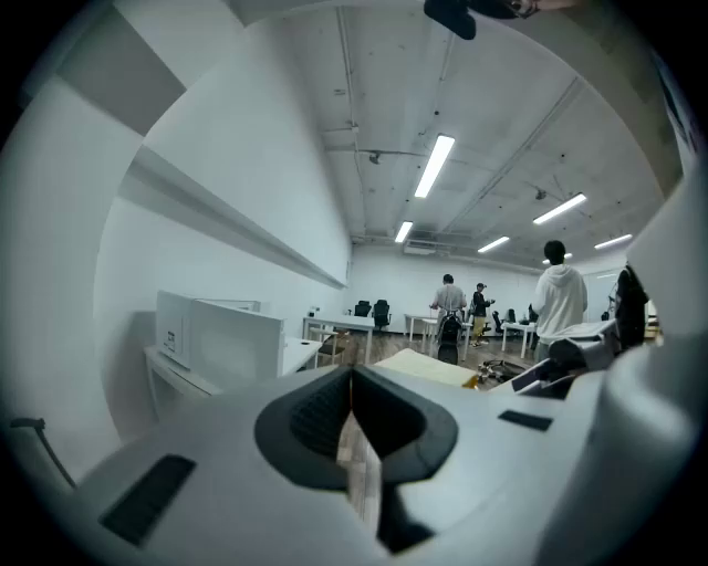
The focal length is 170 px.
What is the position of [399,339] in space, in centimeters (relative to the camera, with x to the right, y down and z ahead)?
(127.9, 155.8, 435.8)

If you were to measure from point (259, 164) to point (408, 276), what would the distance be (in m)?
4.878

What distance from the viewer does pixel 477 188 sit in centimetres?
247.1

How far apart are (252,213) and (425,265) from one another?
16.776 feet

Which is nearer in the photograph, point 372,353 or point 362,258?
point 372,353

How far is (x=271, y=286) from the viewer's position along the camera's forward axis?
1.421 meters

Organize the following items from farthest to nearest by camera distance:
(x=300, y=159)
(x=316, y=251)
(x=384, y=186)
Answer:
1. (x=384, y=186)
2. (x=316, y=251)
3. (x=300, y=159)

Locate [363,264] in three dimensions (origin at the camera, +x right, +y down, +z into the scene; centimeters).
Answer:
(31.8, -58.5, 520.8)

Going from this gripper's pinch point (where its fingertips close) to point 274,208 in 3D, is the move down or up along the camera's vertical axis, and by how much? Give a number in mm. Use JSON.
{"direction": "up", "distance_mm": 604}

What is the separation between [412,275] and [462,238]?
6.608 ft

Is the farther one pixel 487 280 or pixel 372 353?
pixel 487 280

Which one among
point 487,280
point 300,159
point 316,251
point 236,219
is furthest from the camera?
point 487,280

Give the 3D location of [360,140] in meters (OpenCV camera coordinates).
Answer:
(0.087, -1.820, 1.747)

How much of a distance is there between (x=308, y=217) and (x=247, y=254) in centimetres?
85.7

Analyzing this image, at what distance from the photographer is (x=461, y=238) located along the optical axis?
455.3cm

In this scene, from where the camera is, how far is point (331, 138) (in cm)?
170.9

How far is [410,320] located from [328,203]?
404.7cm

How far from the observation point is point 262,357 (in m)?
0.332

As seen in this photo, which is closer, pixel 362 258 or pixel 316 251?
pixel 316 251

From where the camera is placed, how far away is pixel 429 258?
5.094 meters

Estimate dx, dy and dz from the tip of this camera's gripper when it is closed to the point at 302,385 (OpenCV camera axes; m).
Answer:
(-0.033, -0.002, -0.035)

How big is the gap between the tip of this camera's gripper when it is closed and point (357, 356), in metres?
3.239

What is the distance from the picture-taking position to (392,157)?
212.6 centimetres

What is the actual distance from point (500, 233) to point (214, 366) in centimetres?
612.4

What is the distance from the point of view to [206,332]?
35.7 cm

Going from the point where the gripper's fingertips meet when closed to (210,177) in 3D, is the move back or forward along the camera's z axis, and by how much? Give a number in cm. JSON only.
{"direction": "forward", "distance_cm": 42.9}

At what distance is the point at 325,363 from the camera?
2.421 m
